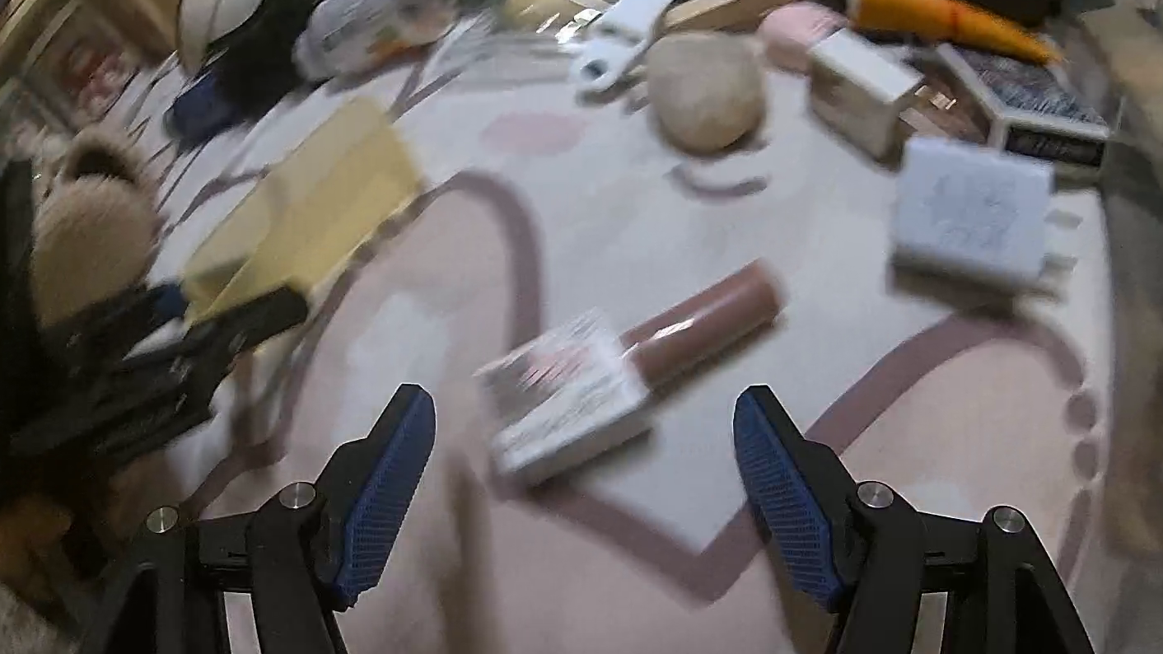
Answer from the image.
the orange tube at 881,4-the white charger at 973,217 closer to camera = white charger
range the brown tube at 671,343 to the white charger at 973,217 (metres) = 0.09
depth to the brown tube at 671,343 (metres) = 0.13
